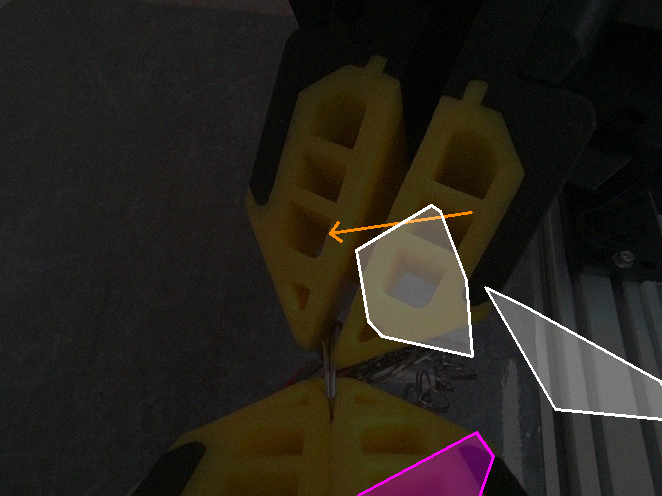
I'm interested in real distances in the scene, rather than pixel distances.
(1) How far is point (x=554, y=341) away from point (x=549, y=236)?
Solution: 8.9 cm
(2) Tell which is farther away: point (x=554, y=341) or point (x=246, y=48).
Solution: Point (x=246, y=48)
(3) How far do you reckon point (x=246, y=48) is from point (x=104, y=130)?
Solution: 20.1 cm
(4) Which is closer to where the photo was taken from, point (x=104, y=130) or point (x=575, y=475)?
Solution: Point (x=575, y=475)
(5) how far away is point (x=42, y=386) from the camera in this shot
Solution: 26.2 cm
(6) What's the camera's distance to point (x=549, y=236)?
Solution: 32.3 cm
